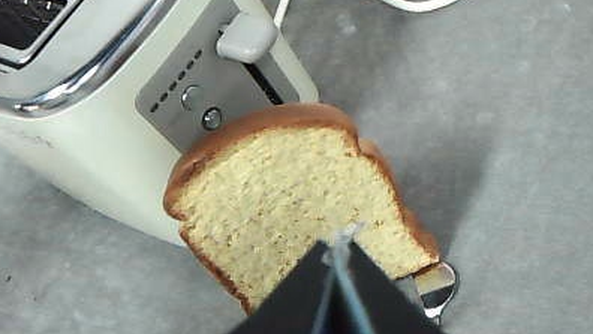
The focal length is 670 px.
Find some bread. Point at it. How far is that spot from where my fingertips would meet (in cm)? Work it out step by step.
Where the fingertips would meet: at (346, 252), depth ~ 13.4 cm
Bread: at (286, 175), depth ~ 29.8 cm
Forward = object depth - fingertip depth = 29.8 - 13.4 = 16.4 cm
Right of the fingertips ~ -2.7 cm
Down from the fingertips ~ -0.2 cm
Straight-line distance = sqrt(forward**2 + right**2 + down**2) = sqrt(16.4**2 + (-2.7)**2 + (-0.2)**2) = 16.6 cm
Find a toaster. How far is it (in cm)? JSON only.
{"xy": [90, 26], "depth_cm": 33.9}
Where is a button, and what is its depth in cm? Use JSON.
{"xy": [213, 110], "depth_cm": 38.2}
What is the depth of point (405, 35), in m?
0.516
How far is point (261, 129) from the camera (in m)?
0.288
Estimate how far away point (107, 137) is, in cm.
34.2
